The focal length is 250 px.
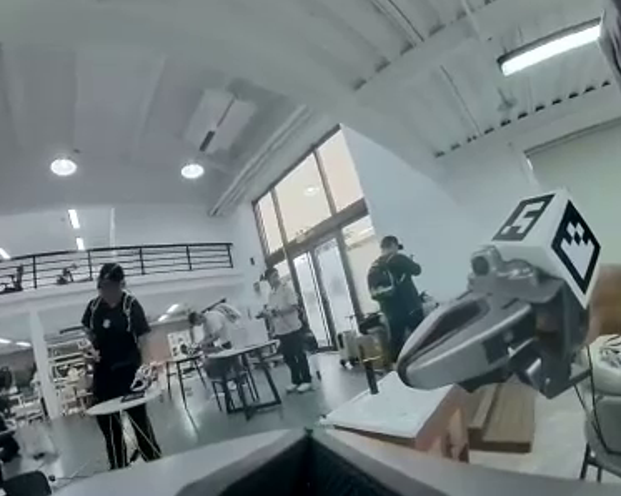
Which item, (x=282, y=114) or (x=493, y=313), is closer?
(x=493, y=313)

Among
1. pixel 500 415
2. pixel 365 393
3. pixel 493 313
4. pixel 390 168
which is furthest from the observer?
pixel 390 168

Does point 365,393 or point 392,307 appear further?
point 392,307

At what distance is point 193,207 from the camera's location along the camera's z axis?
22.729ft

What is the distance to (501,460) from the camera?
1.01 metres

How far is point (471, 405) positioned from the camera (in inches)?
61.18

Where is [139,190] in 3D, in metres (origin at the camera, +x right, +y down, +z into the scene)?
(-4.381, -1.681, 5.892)

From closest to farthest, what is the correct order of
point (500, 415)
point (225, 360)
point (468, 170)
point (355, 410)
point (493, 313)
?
1. point (493, 313)
2. point (355, 410)
3. point (500, 415)
4. point (225, 360)
5. point (468, 170)

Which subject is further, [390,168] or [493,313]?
[390,168]

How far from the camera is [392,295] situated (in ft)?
9.18

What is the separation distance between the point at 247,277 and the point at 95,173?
15.669 ft

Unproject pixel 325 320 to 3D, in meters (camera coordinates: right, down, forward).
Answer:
(0.337, 1.582, 5.343)

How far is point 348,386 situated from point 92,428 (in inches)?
154.45

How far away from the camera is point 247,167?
5.88m

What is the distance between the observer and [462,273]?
10.551 feet

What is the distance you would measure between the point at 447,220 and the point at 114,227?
23.464 feet

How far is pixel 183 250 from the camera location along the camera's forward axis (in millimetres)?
6319

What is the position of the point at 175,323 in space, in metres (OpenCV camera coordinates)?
(-3.502, 1.826, 5.760)

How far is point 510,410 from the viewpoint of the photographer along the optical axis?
4.639ft

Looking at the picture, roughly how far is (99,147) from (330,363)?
6.82 m

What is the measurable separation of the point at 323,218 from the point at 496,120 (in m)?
3.58

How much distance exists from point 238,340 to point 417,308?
2125 mm

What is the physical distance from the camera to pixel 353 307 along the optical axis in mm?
4842
